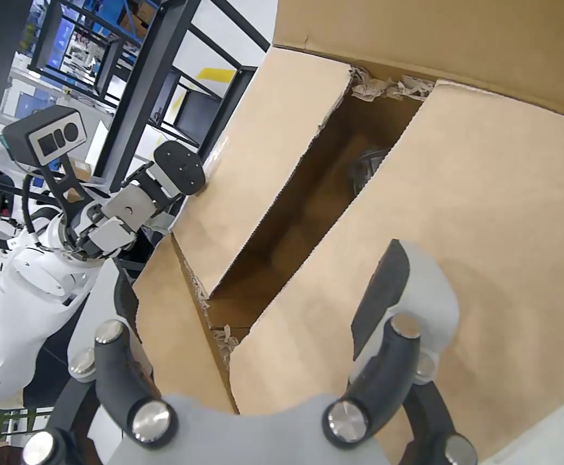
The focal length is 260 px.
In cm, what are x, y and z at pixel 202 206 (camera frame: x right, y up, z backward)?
(-8.6, 2.3, -27.7)

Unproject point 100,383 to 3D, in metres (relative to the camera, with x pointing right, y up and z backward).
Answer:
(-0.047, -0.040, -0.063)

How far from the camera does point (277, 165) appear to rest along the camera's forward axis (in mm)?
211

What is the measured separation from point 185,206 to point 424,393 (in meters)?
0.285

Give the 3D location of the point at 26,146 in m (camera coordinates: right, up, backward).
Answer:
(-0.219, 0.073, -0.203)

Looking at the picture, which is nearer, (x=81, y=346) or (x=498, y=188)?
(x=81, y=346)

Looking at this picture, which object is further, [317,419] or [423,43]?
[423,43]

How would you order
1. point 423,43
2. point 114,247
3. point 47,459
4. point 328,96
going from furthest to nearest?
point 114,247 > point 328,96 > point 423,43 > point 47,459

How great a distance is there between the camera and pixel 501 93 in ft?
0.382

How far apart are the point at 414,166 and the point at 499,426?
0.111m

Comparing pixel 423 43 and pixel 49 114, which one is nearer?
pixel 423 43

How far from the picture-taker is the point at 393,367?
67 mm

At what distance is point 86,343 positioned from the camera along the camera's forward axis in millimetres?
78

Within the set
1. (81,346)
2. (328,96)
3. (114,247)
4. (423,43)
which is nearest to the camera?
(81,346)

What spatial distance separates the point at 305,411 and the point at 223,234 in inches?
7.60

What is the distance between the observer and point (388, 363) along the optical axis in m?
0.068

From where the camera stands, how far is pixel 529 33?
0.102 m

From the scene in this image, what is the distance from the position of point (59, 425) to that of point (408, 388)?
92 mm

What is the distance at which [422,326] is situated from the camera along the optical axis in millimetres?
77

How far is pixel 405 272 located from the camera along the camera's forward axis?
8.4cm

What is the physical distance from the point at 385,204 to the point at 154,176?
232 millimetres

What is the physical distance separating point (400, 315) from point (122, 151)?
29.12 inches

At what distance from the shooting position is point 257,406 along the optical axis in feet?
0.554
